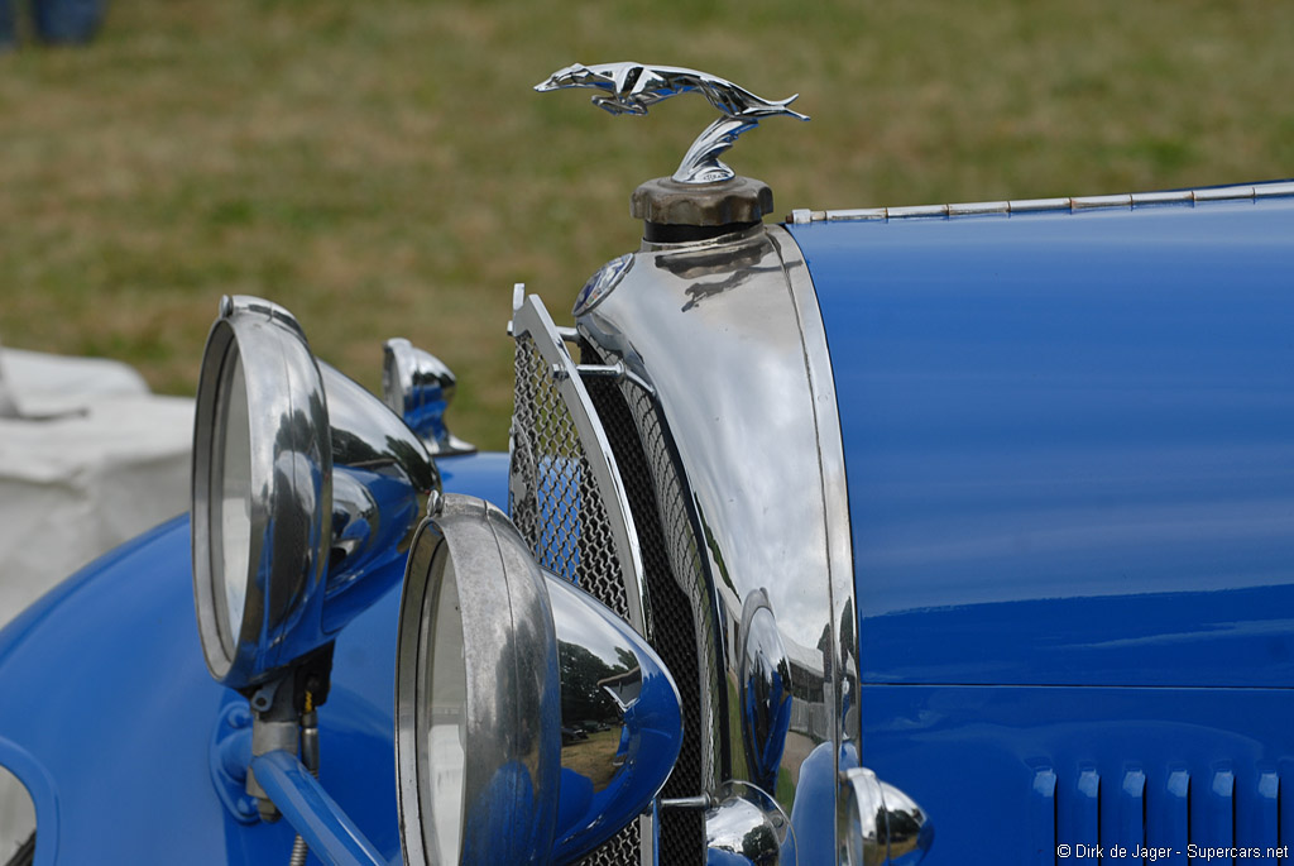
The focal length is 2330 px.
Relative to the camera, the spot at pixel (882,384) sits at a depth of 113.1 centimetres.
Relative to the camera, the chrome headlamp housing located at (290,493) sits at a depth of 119.4 centimetres.
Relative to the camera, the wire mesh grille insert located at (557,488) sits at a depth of 132.6 centimetres.
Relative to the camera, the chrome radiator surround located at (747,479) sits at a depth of 110.2 centimetres.
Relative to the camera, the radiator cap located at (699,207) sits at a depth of 122.2 centimetres.
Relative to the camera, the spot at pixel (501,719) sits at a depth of 95.9 centimetres.
